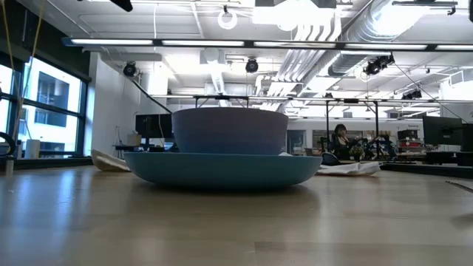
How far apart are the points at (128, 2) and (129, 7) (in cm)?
0.9
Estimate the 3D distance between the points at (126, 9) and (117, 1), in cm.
1.9
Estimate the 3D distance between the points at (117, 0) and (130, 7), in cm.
2.3
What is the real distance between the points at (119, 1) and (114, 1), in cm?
1.0
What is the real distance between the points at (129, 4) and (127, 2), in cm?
0.5
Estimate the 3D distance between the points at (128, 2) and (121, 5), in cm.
1.4
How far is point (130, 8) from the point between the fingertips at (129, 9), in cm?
0.5
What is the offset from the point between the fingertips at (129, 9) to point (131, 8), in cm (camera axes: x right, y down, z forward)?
0.4, -0.2, -0.2
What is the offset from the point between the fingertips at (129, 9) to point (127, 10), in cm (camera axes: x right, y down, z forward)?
-0.3, 0.3, -0.3
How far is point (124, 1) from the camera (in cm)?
45.9
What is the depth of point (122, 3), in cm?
45.8
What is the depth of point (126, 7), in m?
0.463
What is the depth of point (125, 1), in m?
0.460
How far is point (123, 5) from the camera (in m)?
0.463
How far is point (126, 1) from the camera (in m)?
0.461
